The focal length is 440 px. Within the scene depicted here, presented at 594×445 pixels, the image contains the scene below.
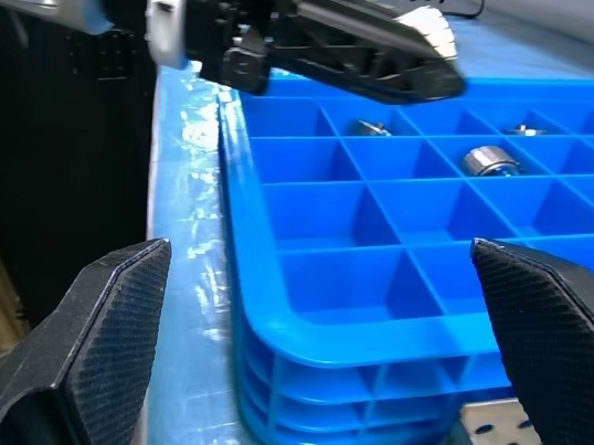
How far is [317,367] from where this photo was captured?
115 millimetres

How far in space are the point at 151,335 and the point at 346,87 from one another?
0.400 ft

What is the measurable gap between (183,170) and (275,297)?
174 millimetres

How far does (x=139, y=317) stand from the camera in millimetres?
82

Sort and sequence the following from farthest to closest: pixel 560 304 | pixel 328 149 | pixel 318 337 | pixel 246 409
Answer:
pixel 328 149 → pixel 246 409 → pixel 318 337 → pixel 560 304

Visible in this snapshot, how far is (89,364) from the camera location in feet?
0.200

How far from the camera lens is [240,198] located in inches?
6.56

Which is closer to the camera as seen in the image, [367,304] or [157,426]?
[157,426]

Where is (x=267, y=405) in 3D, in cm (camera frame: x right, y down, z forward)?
(-0.9, 5.6, 13.5)

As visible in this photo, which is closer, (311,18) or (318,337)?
(318,337)

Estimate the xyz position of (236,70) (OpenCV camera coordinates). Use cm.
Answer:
(-2.3, -5.8, 16.3)

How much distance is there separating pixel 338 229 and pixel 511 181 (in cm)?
9.5

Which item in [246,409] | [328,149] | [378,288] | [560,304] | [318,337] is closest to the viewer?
[560,304]

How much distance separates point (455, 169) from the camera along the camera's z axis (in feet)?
0.792

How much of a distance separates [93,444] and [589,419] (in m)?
0.074

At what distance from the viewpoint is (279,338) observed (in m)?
0.119

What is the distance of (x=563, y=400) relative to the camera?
7.6 centimetres

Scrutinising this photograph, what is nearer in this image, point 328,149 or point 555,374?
point 555,374

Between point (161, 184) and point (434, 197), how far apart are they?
0.160 m

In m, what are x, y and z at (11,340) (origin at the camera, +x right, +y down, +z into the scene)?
(-0.661, 0.274, 0.971)

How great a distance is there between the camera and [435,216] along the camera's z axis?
0.234m

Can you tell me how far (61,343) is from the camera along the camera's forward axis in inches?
2.38
